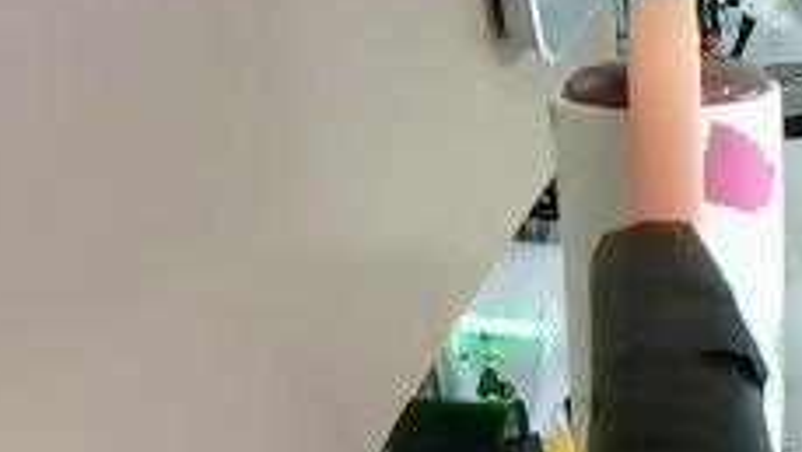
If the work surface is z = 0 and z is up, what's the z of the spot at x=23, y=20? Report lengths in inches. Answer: 0.0 in
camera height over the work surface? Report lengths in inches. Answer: 9.3 in
